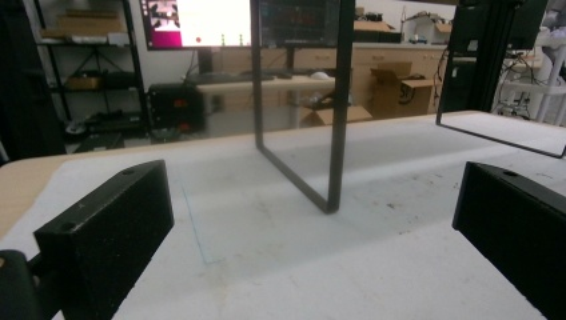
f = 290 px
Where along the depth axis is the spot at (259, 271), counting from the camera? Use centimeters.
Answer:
In camera coordinates, the spot at (259, 271) has a depth of 18.8 cm.
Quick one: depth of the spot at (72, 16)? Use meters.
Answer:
The distance between the lens and the spot at (72, 16) is 2.358 m.
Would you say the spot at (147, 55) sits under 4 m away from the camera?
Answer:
Yep
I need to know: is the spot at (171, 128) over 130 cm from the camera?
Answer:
Yep
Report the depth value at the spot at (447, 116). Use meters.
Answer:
The camera sees the spot at (447, 116) at a depth of 0.612 m.
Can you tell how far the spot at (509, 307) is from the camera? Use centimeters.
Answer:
The spot at (509, 307) lies at roughly 16.4 cm from the camera.
